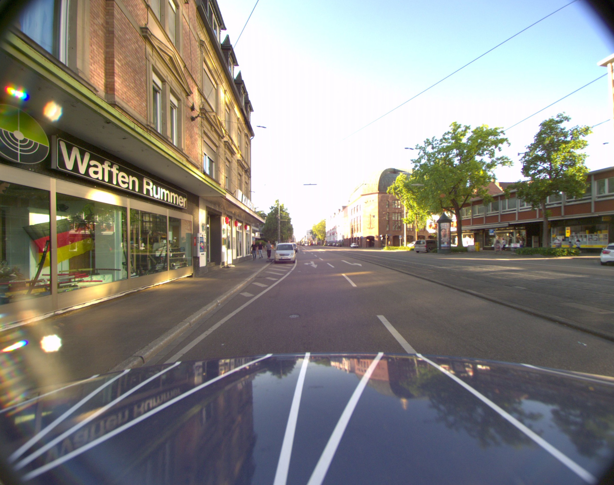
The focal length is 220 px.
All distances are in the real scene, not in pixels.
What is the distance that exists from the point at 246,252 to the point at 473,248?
2951 centimetres

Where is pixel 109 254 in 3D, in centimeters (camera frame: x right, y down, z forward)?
(-511, 24, 555)

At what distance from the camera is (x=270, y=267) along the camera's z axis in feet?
51.2

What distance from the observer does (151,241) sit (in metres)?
8.34

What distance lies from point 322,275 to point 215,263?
660cm

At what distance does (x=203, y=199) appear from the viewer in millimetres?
10047

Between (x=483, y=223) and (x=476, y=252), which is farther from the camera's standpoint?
(x=483, y=223)

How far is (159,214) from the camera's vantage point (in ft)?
23.3

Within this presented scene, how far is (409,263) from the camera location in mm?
15183

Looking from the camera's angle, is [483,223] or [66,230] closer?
[66,230]

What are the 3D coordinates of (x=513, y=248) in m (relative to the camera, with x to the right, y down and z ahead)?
(23.65, 0.44, 24.80)

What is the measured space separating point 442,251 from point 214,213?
27723mm

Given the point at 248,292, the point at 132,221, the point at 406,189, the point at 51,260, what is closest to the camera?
the point at 51,260

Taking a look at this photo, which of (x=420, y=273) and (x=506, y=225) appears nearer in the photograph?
(x=420, y=273)

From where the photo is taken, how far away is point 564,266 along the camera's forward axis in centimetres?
1391

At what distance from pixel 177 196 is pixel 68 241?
3322mm

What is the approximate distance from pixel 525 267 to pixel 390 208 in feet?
172

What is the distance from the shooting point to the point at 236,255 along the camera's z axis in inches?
637

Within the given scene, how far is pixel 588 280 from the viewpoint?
8191 millimetres

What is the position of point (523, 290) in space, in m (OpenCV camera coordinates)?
(6.54, 1.37, 6.54)

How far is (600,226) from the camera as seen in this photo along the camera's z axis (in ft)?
81.3

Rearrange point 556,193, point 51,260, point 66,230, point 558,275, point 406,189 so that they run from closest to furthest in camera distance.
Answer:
point 51,260, point 66,230, point 558,275, point 556,193, point 406,189

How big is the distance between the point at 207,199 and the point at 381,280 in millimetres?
8487
